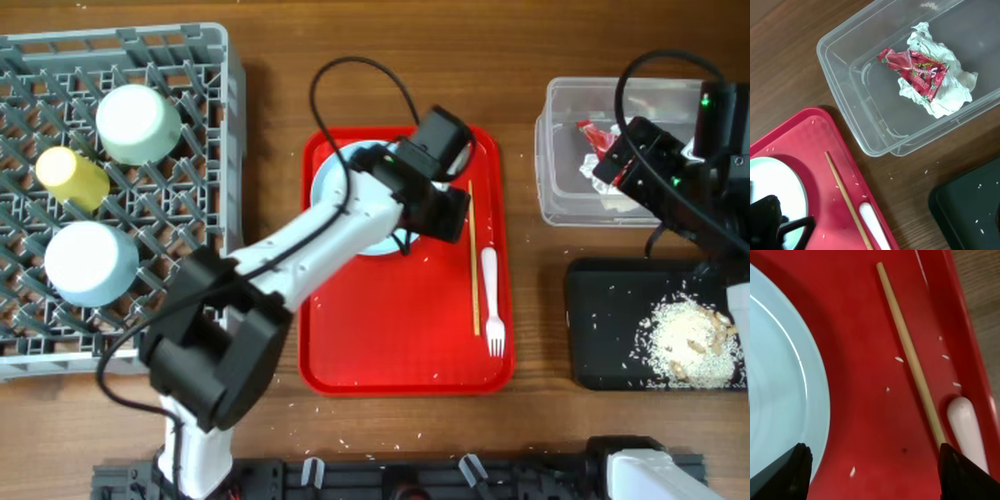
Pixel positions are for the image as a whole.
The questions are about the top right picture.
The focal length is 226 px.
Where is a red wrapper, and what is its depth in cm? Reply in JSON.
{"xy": [915, 69], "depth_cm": 33.8}
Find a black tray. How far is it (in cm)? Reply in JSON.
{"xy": [981, 201], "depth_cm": 32.7}
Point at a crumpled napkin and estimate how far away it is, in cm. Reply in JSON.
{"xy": [953, 94], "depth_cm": 31.6}
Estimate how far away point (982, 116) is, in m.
0.342
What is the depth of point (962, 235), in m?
0.328
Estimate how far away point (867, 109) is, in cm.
38.5
